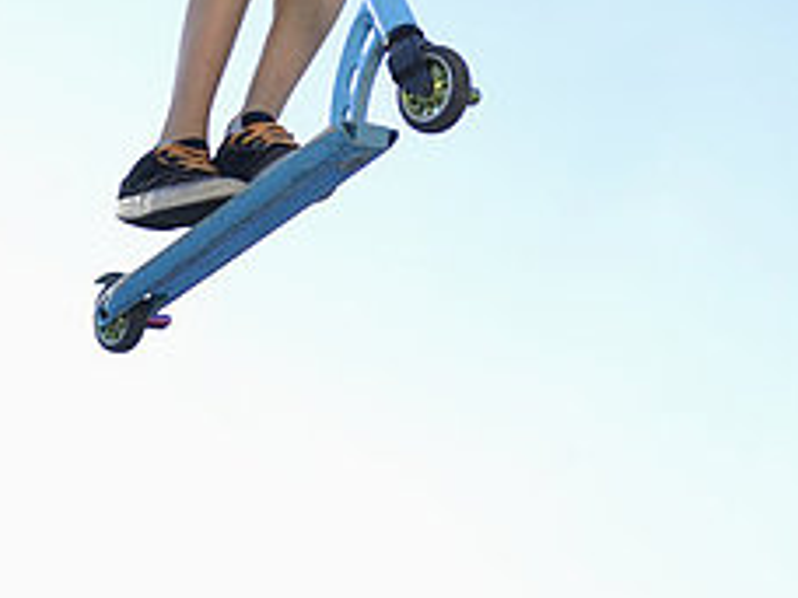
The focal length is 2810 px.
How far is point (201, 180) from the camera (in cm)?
393.8
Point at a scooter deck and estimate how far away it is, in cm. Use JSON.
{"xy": [246, 218], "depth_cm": 394.2}
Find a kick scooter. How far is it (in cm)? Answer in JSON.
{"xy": [362, 47], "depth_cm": 382.6}
